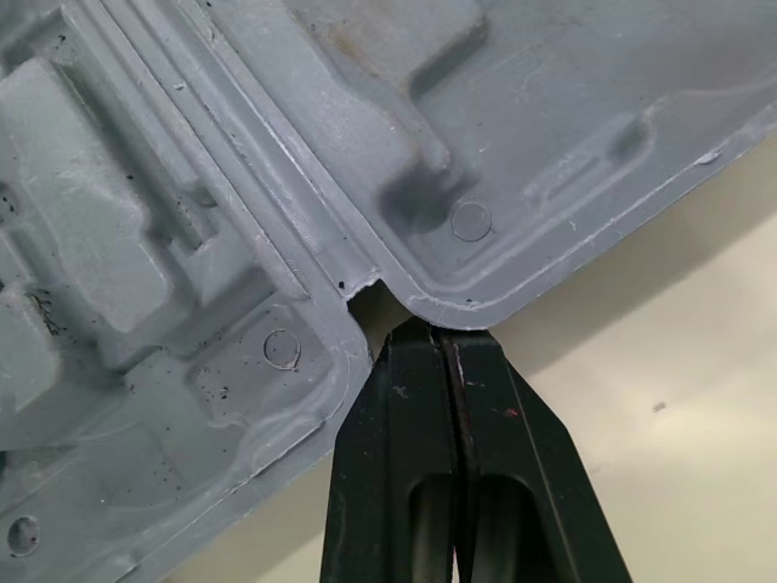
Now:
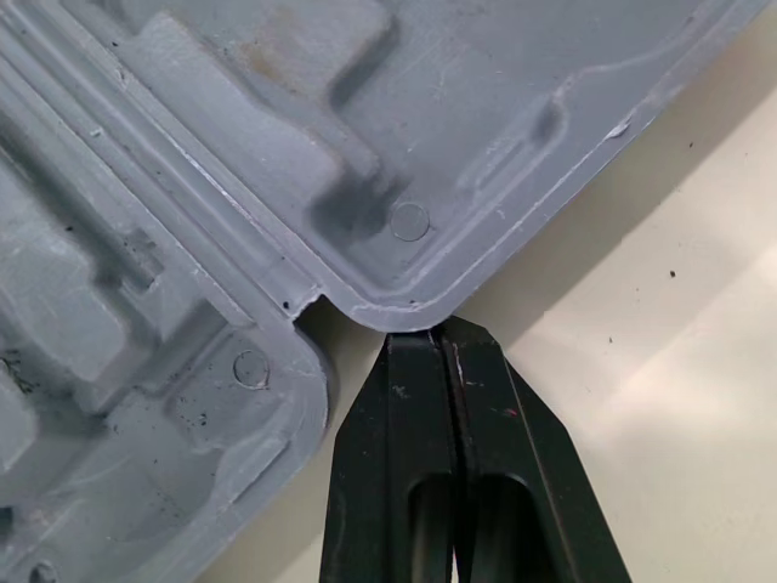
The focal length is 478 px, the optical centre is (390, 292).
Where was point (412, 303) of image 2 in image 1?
moved
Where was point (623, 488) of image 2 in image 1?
out of view
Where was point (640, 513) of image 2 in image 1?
out of view
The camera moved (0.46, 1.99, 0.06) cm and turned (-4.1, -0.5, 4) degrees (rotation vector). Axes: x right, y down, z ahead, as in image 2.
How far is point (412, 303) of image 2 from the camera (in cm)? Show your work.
In image 1: it moved, so can't triangulate
Estimated depth ≈ 8.2 cm
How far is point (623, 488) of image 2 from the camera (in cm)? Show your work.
In image 1: out of view, so can't triangulate
Estimated depth ≈ 9.2 cm
